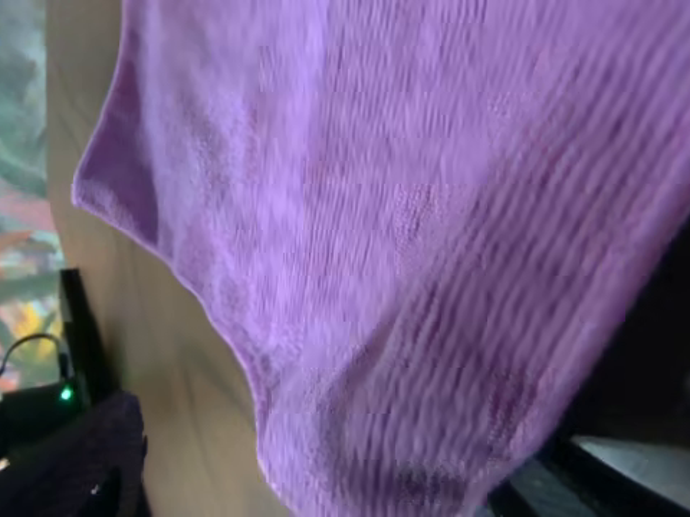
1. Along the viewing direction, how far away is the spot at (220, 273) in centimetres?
I'd estimate 19.1 centimeters.
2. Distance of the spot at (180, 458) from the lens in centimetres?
Depth: 26.6 centimeters.
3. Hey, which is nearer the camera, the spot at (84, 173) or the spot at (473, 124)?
The spot at (473, 124) is closer to the camera.
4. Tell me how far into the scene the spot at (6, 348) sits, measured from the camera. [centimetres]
124.7 centimeters from the camera.
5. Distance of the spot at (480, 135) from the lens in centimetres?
Close to 9.1 centimeters.
